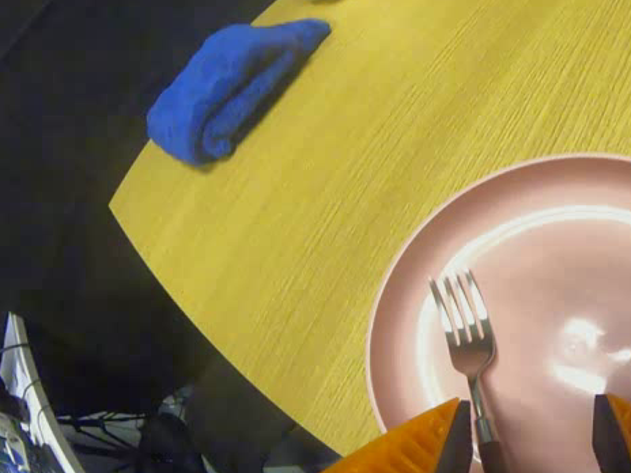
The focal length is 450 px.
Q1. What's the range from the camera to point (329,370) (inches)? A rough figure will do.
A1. 10 inches

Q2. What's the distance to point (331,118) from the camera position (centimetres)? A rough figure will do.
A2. 34 centimetres

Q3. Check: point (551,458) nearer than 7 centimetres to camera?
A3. no

